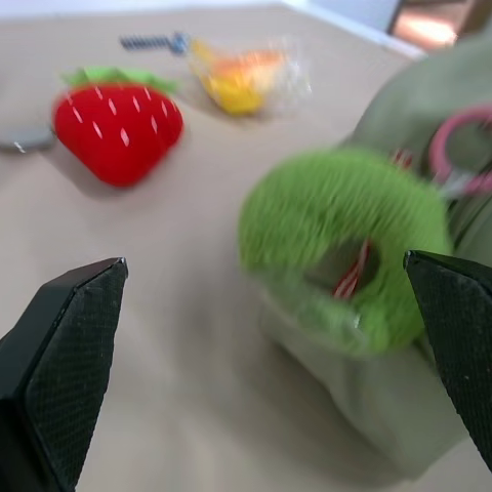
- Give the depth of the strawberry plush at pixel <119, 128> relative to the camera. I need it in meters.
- 0.256 m
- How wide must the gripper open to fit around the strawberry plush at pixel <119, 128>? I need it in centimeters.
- 7.2 cm
